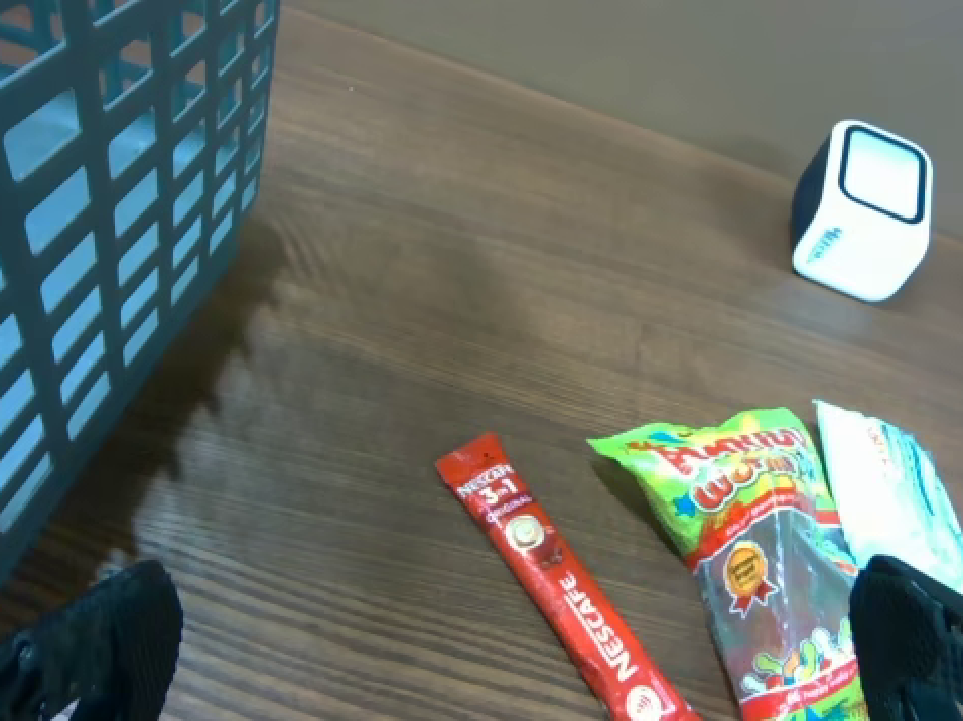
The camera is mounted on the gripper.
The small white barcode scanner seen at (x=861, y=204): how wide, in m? 0.11 metres.
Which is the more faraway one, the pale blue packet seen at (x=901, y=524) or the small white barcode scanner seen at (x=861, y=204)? The small white barcode scanner.
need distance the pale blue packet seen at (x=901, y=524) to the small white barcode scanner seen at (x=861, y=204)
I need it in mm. 262 millimetres.
